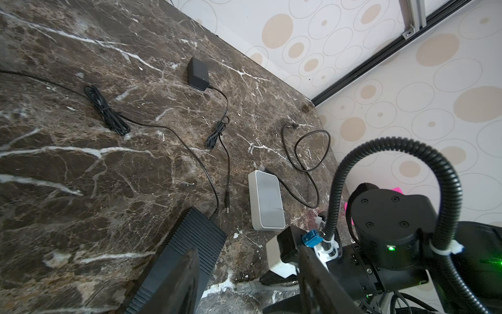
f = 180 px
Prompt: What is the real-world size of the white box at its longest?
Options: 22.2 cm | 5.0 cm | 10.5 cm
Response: 10.5 cm

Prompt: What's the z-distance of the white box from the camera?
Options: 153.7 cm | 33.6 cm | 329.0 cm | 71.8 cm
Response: 33.6 cm

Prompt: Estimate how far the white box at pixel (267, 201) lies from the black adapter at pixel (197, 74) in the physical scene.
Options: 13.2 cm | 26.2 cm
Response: 26.2 cm

